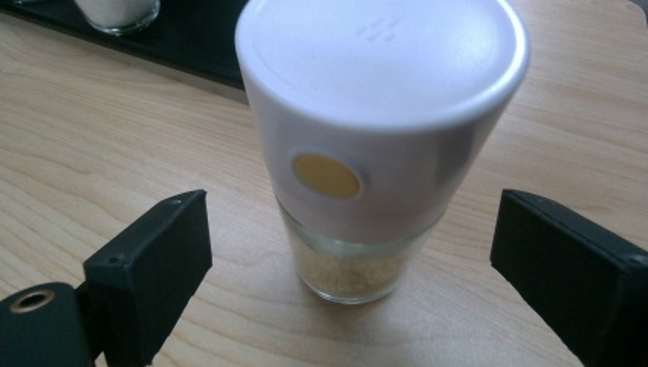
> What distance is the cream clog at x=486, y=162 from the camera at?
I'd need a view that shows the cream clog, and this one doesn't.
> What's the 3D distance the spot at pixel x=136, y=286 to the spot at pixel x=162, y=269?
Around 0.9 centimetres
